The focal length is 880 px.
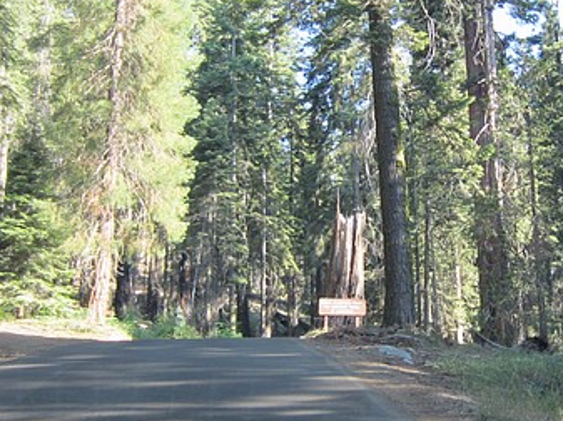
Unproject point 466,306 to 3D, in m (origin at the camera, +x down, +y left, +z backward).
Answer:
(5.89, -11.34, -53.67)

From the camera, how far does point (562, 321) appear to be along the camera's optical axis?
4843 centimetres

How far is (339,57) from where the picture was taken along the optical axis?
68.6 ft

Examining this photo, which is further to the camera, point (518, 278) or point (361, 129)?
point (518, 278)

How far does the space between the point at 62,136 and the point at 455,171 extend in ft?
44.5

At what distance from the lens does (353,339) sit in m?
20.4

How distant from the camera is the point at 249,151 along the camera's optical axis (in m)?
50.8

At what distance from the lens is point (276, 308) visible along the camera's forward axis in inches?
2450

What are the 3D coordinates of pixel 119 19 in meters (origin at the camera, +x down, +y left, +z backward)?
(-6.51, 5.42, -30.59)

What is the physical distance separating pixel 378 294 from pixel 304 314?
7855 mm

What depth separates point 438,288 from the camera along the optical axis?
1965 inches

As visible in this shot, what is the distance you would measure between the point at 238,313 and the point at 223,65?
16988 mm

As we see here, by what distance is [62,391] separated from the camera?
12268 mm

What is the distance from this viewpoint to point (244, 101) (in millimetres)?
50382

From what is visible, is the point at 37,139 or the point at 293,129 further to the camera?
the point at 293,129

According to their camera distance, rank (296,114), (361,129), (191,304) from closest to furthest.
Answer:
(361,129)
(296,114)
(191,304)

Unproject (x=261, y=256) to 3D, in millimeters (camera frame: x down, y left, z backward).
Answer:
(2722, 1105, -54821)

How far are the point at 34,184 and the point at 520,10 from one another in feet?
58.0

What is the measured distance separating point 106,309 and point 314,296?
3136cm

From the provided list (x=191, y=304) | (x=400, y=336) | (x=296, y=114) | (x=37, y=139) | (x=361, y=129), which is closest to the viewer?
(x=400, y=336)

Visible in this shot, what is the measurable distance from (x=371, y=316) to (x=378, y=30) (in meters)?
32.2

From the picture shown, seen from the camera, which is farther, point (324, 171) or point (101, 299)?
point (324, 171)

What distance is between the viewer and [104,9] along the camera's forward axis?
3104 centimetres
